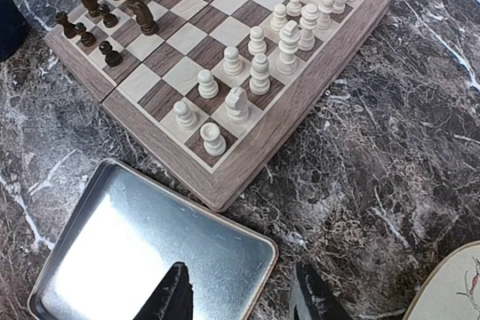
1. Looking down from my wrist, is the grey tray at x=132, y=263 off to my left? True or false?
true
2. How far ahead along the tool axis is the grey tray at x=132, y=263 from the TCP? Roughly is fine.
9 cm forward.
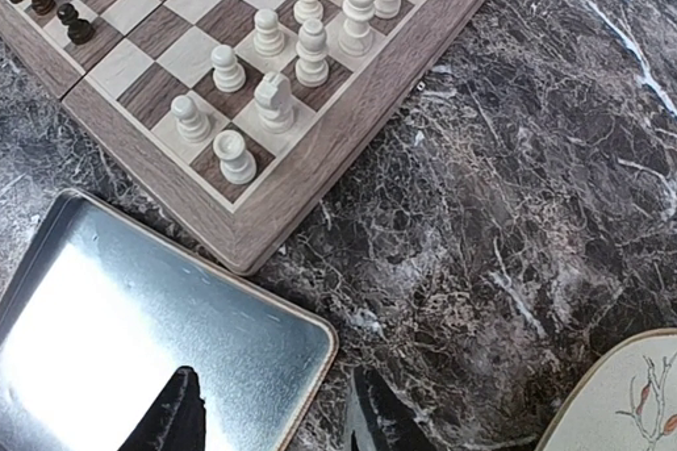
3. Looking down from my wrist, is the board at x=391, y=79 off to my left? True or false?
false
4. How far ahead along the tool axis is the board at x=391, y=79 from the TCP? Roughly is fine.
16 cm forward.
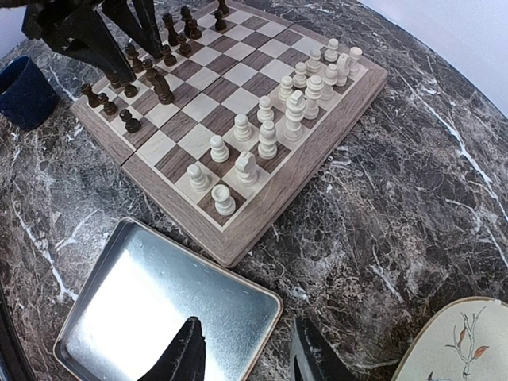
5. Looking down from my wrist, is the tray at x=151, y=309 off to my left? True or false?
true
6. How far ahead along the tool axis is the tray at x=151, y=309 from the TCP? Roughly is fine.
9 cm forward.
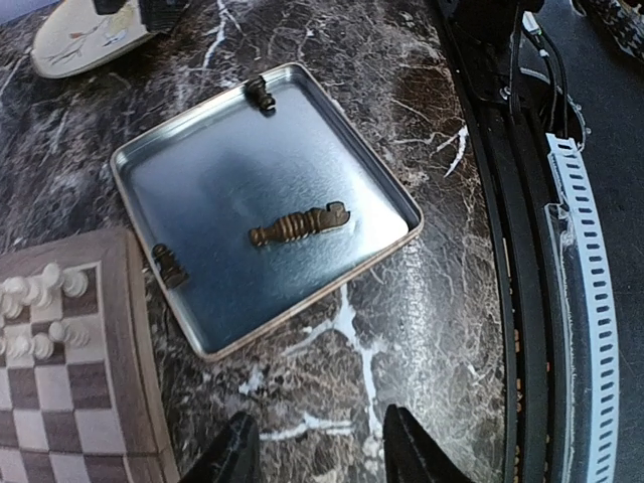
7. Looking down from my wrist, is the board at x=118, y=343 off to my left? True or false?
true
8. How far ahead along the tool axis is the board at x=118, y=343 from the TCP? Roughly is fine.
7 cm forward.
